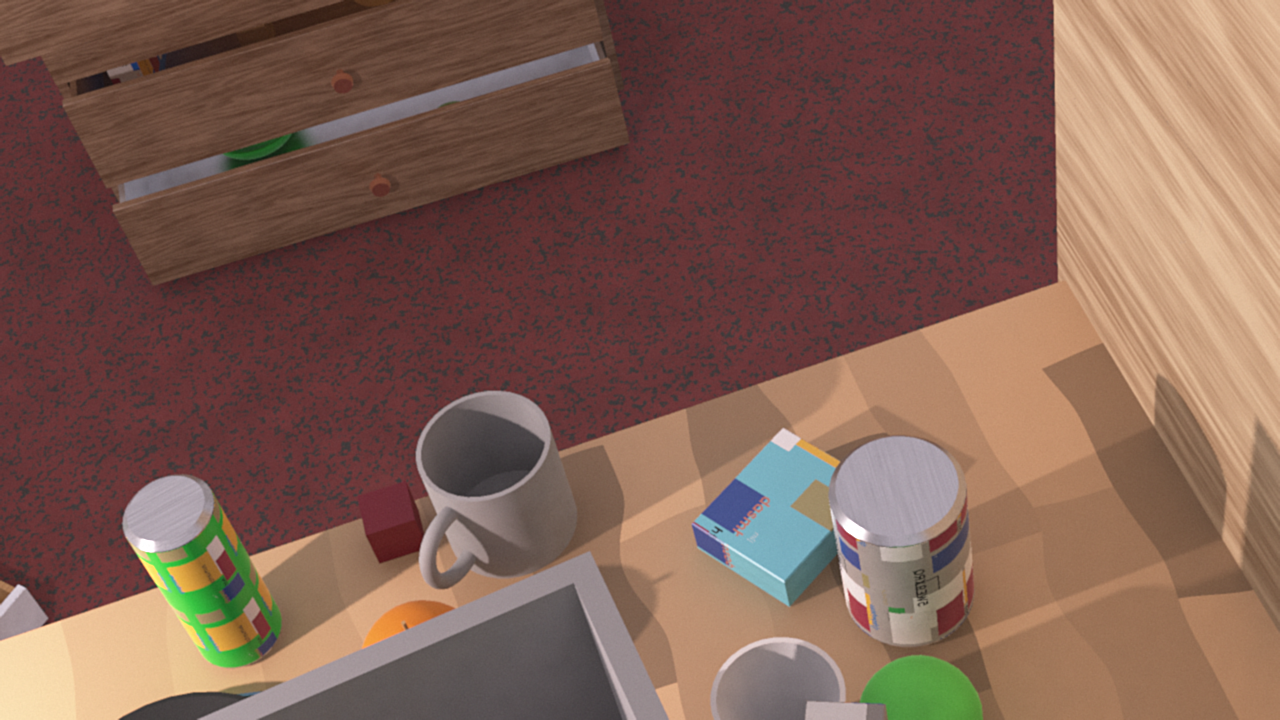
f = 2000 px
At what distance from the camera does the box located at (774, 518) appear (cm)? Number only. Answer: 117.5
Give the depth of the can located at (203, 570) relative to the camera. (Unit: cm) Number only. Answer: 112.7
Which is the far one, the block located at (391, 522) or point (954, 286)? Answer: point (954, 286)
